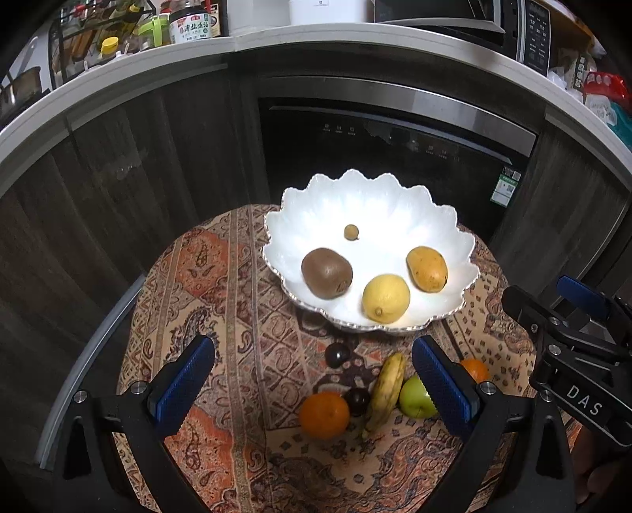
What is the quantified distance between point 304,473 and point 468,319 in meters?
0.277

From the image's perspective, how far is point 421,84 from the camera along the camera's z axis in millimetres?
304

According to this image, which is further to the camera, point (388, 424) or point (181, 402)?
point (388, 424)

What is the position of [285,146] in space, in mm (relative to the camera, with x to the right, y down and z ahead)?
(-66, -293, 528)

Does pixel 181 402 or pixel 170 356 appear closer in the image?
pixel 181 402

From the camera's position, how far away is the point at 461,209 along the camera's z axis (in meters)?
0.445

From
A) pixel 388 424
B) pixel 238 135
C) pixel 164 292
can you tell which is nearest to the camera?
pixel 388 424

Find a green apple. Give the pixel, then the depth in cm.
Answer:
[415,396], 19.4 cm

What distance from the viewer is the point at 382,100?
1.181 feet

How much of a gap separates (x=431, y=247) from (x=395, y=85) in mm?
298

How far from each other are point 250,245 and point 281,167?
30.3 cm

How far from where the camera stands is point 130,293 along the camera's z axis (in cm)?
38.3

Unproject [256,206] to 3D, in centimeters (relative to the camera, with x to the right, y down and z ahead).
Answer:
(-10.6, -11.7, 44.3)

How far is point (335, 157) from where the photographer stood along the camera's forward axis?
1.639 ft

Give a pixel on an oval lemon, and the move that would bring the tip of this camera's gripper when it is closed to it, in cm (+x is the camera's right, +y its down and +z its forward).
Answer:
(386,298), offset (7.6, -0.4, 11.1)

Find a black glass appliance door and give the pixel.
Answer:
[395,146]

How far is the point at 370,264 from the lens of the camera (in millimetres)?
340

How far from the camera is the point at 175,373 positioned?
74 mm

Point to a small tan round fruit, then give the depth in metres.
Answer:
(351, 232), 0.358 metres

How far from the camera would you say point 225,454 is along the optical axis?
183 millimetres

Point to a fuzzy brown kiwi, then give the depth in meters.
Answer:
(327, 273), 0.274 meters

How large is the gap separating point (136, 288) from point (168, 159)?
0.856 feet

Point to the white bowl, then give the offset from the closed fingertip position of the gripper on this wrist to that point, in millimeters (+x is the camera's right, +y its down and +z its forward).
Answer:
(371, 197), offset (99, -155, 259)
